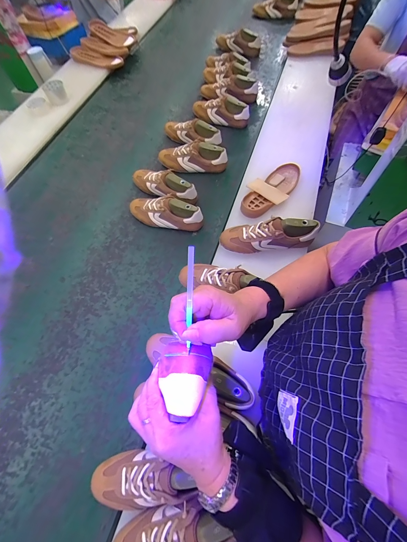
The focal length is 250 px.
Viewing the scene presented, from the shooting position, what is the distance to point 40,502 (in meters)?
0.53

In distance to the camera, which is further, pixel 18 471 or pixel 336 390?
pixel 18 471

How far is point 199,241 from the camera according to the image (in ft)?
2.57

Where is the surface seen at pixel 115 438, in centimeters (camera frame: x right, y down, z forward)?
(-19.7, 37.6, 55.7)

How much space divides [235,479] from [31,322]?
0.70 meters

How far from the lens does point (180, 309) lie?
26.1cm

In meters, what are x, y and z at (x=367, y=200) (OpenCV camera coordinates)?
(0.488, -0.210, 0.738)

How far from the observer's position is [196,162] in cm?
92.0

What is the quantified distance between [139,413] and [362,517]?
8.74 inches

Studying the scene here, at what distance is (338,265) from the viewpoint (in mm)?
345

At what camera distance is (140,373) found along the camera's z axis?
613 mm

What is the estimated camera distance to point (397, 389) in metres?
0.19

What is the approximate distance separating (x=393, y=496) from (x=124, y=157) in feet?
3.81

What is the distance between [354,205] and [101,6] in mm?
2257

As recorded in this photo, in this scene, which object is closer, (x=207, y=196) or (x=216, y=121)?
(x=207, y=196)

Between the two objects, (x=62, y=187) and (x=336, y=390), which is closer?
(x=336, y=390)

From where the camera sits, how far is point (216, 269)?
632 millimetres

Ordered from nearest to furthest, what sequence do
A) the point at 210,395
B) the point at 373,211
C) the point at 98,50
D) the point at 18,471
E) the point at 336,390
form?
the point at 336,390 < the point at 210,395 < the point at 18,471 < the point at 373,211 < the point at 98,50

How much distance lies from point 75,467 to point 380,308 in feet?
2.23

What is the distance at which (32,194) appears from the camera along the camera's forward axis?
0.99 m

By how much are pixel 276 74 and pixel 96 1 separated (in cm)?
148.7

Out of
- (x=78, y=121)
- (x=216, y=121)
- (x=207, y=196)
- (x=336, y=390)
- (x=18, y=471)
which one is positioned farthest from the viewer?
(x=78, y=121)

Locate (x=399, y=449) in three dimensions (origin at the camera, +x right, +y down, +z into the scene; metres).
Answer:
(0.145, 0.132, 0.184)
